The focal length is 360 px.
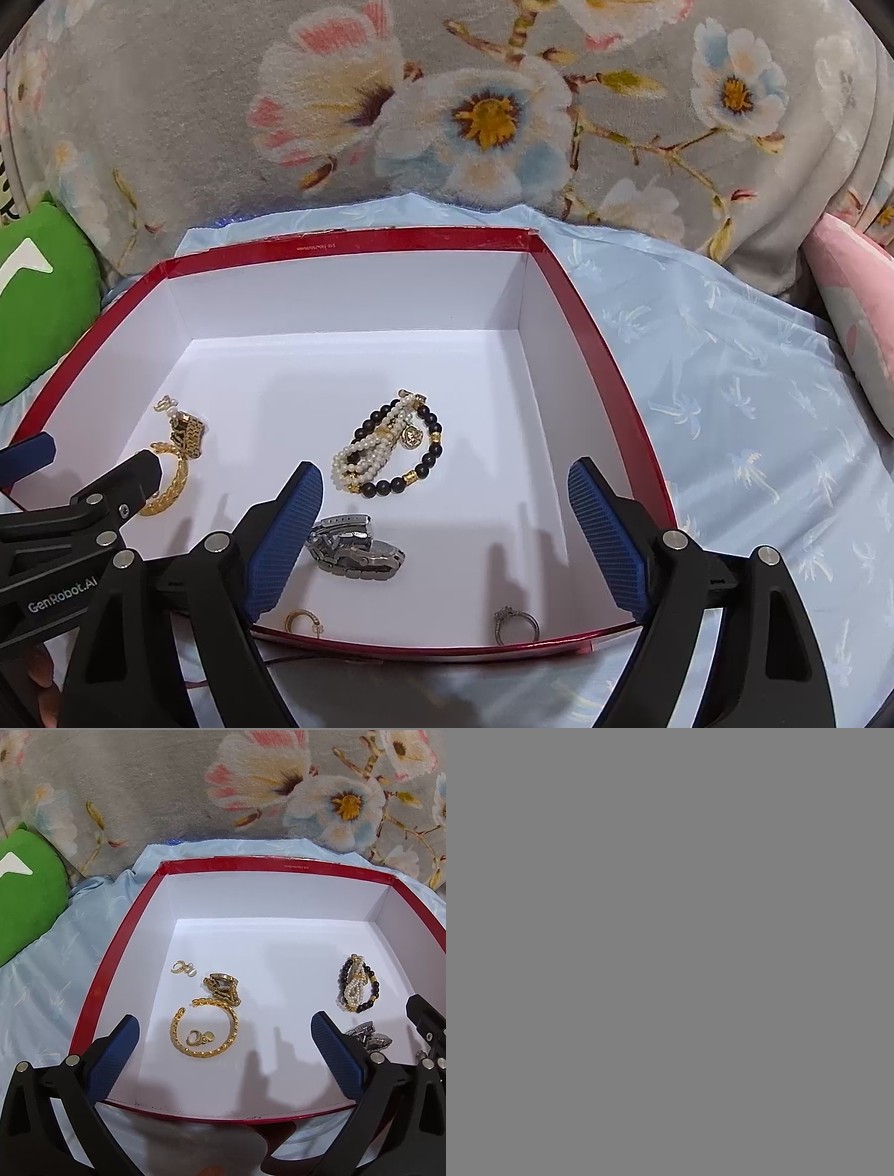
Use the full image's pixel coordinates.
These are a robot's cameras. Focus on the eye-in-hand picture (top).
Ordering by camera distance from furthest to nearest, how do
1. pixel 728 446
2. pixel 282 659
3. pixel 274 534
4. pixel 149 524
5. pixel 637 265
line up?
1. pixel 637 265
2. pixel 728 446
3. pixel 149 524
4. pixel 282 659
5. pixel 274 534

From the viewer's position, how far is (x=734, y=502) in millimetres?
174

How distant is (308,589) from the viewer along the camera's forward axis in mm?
146

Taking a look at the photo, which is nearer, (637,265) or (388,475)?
(388,475)

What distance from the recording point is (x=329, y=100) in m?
0.292

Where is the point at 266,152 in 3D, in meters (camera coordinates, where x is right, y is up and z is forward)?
(-0.205, 0.242, 0.330)

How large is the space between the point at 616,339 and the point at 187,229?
20.91 inches

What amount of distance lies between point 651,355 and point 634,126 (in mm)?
258

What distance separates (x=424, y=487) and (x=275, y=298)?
0.629ft

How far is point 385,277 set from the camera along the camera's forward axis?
0.266 metres

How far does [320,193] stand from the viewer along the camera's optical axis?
380mm

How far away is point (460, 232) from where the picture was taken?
24.7cm

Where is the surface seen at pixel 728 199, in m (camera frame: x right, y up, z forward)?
(0.364, 0.217, 0.336)

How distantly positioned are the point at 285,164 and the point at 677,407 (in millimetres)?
460

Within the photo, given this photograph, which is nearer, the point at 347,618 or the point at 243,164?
the point at 347,618

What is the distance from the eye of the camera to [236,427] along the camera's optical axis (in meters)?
0.225

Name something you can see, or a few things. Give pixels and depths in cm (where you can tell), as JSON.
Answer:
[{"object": "silver ring", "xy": [517, 625]}, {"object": "red box", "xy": [350, 243], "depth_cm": 24.9}]

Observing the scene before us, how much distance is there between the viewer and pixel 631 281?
0.320 m
